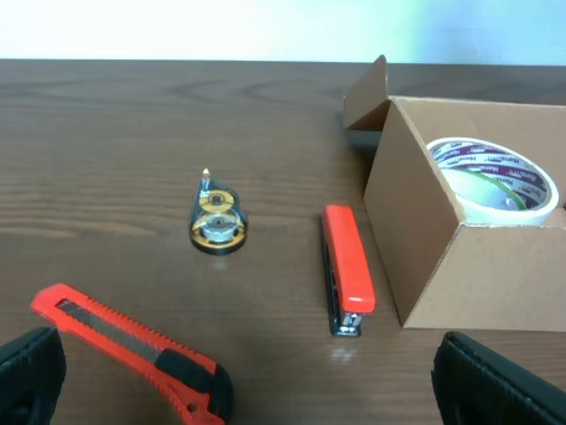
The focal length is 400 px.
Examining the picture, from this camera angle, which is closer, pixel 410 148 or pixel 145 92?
pixel 410 148

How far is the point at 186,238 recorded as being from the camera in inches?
12.31

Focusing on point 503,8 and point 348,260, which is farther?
point 503,8

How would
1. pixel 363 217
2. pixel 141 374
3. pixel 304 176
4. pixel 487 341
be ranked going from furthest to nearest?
pixel 304 176 > pixel 363 217 > pixel 487 341 > pixel 141 374

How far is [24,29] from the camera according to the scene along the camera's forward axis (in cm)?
50.3

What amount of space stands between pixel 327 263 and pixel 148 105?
301mm

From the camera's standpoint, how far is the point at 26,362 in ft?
0.257

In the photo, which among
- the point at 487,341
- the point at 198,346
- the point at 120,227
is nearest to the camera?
the point at 198,346

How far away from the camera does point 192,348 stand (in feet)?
0.806

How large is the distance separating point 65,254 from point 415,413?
25.6cm

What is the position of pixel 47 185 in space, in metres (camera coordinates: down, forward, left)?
(-0.024, 0.341, 0.210)

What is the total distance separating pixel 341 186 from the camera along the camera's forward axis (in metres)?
0.382

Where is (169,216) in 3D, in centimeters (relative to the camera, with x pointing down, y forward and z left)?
(0.3, 32.8, 9.5)

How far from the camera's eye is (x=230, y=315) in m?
0.266

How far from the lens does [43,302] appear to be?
245mm

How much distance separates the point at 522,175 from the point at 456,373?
258 mm

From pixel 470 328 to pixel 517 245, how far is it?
8.8cm

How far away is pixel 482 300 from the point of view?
0.837 ft

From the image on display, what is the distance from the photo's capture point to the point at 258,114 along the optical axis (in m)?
0.467

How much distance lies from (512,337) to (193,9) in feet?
1.663

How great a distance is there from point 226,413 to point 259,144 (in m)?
0.274

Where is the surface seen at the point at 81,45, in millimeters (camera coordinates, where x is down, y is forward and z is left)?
(-232, 530, 279)

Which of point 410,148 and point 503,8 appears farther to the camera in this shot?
point 503,8
